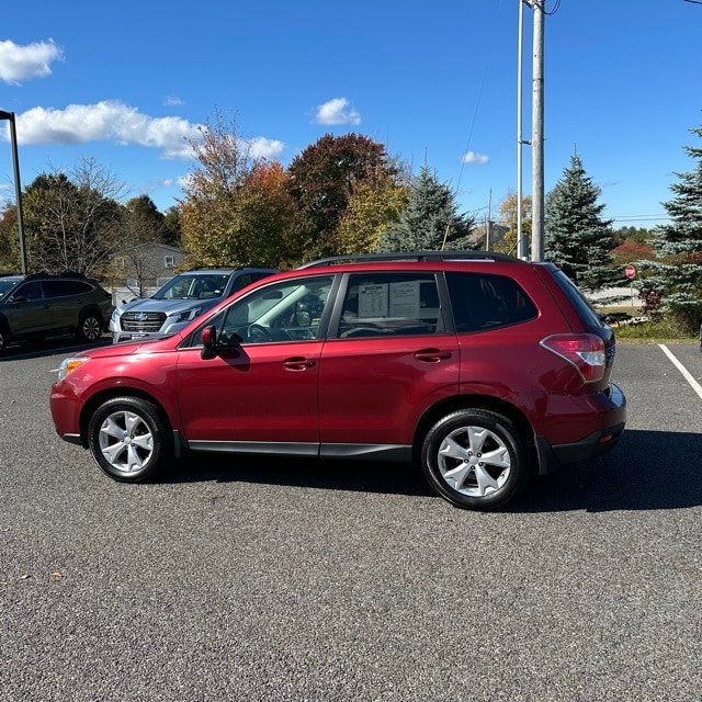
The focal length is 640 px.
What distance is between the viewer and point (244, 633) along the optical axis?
2.99 metres

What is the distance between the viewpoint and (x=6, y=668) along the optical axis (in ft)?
8.98

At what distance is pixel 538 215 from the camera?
12859mm

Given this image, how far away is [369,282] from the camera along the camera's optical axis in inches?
183

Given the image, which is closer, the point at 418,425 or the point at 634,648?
the point at 634,648

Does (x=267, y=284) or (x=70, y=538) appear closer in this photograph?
(x=70, y=538)

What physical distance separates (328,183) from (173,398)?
139 ft

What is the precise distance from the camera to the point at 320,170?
45.8 m

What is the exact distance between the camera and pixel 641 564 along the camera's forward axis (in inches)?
142

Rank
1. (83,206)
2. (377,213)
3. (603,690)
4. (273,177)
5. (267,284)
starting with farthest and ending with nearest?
(273,177), (377,213), (83,206), (267,284), (603,690)

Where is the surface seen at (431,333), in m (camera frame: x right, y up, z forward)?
(0.56, 0.12, 4.44)

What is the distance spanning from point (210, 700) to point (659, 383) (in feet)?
27.3

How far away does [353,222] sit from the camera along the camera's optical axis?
113 feet

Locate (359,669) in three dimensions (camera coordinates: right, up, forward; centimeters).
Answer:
(3, -135, 271)

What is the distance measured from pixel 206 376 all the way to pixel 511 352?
222 cm

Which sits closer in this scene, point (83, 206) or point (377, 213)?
point (83, 206)

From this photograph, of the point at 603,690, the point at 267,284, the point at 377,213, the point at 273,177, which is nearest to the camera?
the point at 603,690

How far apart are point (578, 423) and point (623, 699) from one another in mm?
1959

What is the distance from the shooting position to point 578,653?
280 cm

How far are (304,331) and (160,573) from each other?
1923mm

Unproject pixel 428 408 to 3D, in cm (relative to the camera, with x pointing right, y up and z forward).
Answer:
(53, -40, 438)

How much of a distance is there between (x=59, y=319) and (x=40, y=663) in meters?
13.1

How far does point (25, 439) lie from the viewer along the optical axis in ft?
21.3
